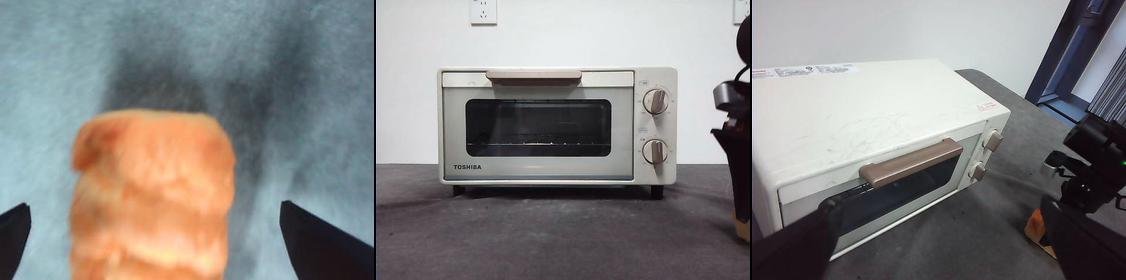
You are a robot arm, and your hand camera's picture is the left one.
The distance from the camera to the bread at (153, 216) comes out to 3.9 in.
